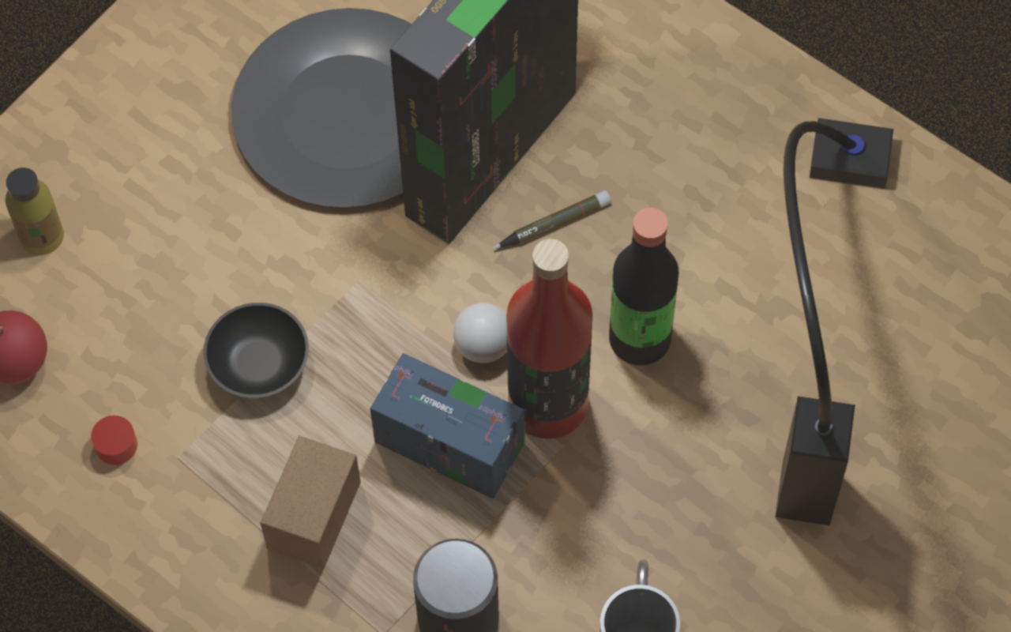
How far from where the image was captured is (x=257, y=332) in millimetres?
2422

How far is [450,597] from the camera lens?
219.4cm

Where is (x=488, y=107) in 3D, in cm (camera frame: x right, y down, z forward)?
(-1.6, -19.2, 234.3)

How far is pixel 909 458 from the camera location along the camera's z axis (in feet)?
7.76

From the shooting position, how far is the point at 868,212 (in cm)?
248.1

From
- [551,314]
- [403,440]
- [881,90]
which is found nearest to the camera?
[551,314]

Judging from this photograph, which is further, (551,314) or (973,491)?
(973,491)

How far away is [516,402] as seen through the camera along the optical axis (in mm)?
2338

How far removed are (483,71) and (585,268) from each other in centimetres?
26.8

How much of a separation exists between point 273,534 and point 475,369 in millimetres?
264

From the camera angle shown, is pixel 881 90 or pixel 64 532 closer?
pixel 64 532

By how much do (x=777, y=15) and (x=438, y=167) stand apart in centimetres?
116.3

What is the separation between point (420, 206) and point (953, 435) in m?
0.55

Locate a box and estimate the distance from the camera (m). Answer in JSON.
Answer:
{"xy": [476, 99], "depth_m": 2.302}

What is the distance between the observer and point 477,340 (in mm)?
2369

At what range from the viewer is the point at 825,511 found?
90.81 inches

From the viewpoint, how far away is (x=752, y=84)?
2547 millimetres

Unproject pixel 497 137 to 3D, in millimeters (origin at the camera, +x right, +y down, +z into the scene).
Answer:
(-7, -170, 2412)
